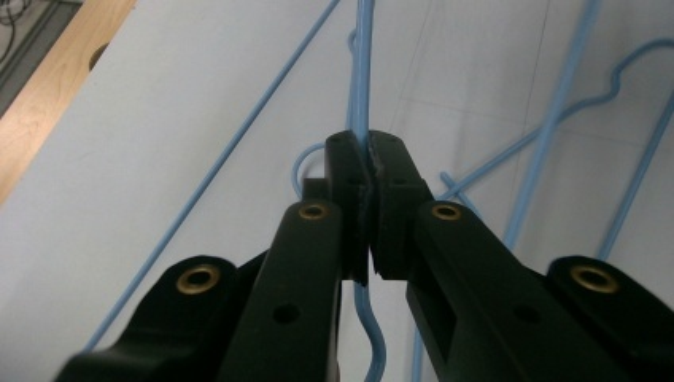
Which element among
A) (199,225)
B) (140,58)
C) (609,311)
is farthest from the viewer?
(140,58)

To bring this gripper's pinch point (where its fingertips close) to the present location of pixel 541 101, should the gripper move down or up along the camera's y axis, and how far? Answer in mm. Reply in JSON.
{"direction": "up", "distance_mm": 61}

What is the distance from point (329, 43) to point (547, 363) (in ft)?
0.977

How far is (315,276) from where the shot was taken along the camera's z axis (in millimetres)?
62

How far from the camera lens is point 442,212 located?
3.26 inches

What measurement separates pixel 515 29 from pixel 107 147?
35.6 cm

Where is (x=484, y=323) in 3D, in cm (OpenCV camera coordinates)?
(2.3, 2.0, 5.3)

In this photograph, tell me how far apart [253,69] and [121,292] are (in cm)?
20.6

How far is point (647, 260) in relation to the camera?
205 millimetres

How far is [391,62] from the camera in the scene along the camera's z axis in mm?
282

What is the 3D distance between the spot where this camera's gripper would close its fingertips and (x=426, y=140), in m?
0.161

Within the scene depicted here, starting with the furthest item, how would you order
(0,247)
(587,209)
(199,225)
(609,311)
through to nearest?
(0,247)
(199,225)
(587,209)
(609,311)

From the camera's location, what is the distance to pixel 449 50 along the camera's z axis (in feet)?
0.912

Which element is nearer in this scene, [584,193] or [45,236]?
[584,193]

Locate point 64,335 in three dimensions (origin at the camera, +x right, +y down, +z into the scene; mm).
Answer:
(-195, 103, 244)

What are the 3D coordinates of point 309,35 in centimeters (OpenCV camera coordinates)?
(-2.5, -13.7, 30.4)

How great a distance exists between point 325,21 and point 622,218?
27.2 centimetres

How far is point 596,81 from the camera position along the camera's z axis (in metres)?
0.249

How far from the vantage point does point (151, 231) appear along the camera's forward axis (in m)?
0.263

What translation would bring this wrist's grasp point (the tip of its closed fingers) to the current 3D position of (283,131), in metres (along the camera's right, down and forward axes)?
(-0.047, -0.043, 0.168)

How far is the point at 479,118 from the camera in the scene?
0.253 metres

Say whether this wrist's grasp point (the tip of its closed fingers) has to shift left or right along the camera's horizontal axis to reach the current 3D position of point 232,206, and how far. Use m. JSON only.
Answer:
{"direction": "left", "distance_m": 0.083}

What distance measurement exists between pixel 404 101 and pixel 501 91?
0.236 ft

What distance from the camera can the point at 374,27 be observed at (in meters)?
0.297

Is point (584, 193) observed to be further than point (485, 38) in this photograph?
No

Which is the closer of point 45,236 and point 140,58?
point 45,236

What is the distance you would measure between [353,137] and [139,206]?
22.4 centimetres
